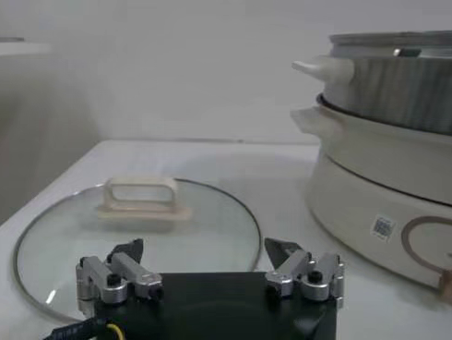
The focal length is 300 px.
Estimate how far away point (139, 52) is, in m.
0.633
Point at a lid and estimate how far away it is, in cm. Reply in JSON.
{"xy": [196, 225], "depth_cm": 37.8}
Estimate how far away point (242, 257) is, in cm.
32.6
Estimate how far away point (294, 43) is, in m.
0.598
